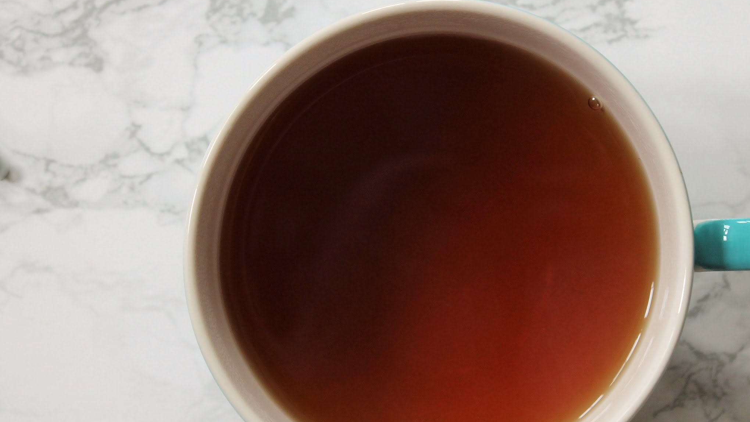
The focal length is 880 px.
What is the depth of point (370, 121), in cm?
18.4
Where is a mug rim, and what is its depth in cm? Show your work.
Location: (650, 366)
Endpoints: (205, 359), (676, 160)
Size in the image = sqrt((676 - 205)**2 + (359 - 160)**2) = 511 px
Actual size ~ 9.4 cm
Distance = focal length * actual size / size in the image = 880 * 9.4 / 511 = 16.2 cm
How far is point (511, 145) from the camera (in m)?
0.184
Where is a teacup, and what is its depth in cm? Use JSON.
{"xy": [663, 303], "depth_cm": 17.2}
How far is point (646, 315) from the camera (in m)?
0.181
